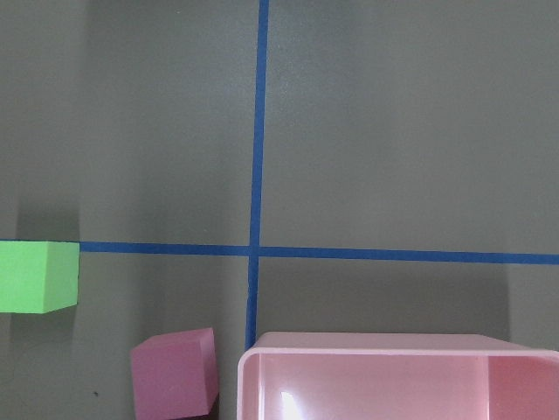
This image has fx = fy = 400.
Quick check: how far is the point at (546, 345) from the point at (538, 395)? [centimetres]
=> About 9.1 centimetres.
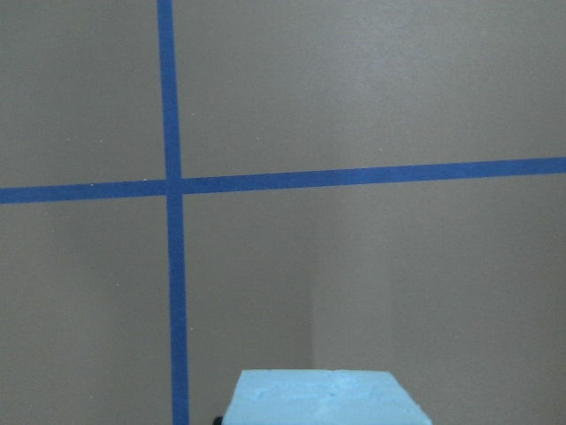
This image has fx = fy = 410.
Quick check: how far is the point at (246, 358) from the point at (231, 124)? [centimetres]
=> About 14.2 centimetres.
